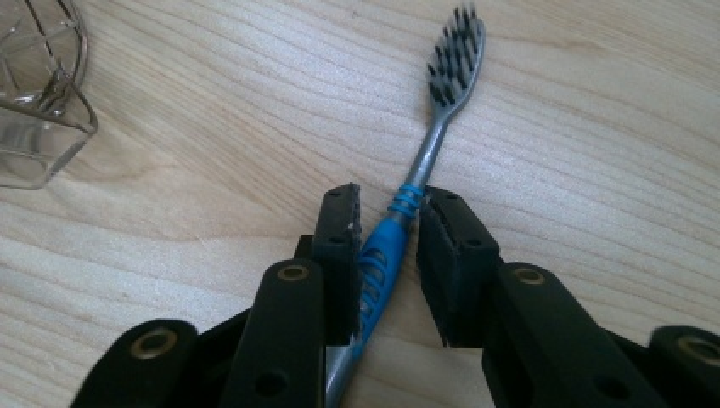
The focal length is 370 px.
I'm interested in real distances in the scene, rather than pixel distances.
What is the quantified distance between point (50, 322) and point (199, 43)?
102 millimetres

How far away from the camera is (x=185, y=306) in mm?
115

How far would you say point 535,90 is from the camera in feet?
0.397

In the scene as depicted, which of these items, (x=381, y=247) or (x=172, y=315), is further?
(x=172, y=315)

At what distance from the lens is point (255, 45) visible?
12.5 centimetres

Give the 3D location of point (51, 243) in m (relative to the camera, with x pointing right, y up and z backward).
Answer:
(-0.099, -0.013, -0.118)

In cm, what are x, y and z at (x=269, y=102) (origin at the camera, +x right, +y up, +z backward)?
(-3.0, 3.3, -12.2)

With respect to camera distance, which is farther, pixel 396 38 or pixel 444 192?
pixel 396 38

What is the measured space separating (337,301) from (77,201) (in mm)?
101

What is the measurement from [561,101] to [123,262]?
0.151m

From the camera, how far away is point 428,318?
113mm

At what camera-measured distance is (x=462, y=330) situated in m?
0.077

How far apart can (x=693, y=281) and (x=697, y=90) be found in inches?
2.43

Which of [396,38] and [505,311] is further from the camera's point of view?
[396,38]

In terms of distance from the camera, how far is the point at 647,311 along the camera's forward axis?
0.369 feet

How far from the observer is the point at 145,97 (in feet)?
0.404

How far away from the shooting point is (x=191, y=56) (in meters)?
0.125

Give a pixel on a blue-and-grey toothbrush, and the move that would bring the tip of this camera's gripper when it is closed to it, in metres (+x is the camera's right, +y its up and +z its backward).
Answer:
[399,230], offset (0.001, 0.000, 0.021)
